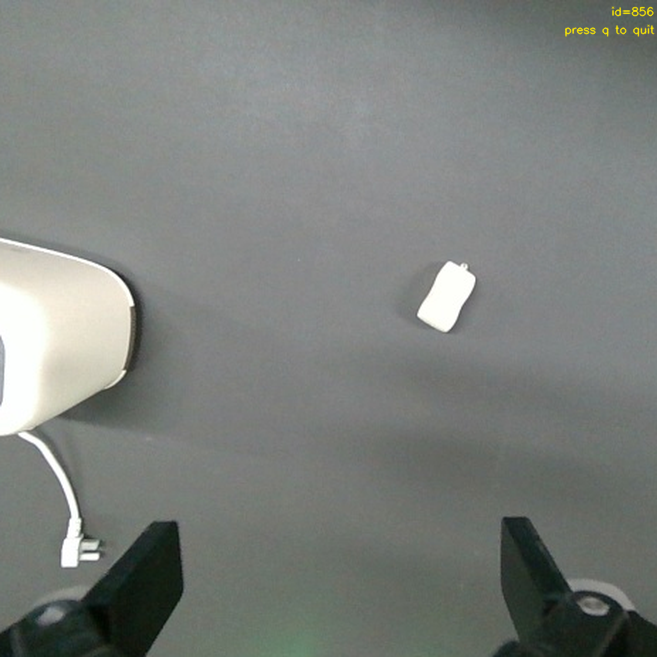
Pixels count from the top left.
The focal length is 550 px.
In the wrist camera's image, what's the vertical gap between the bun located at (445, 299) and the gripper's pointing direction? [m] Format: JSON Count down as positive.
{"down_m": -0.075}
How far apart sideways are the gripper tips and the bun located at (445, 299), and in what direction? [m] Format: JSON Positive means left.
{"left_m": -0.074}
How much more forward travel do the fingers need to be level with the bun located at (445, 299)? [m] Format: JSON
{"answer_m": 0.369}
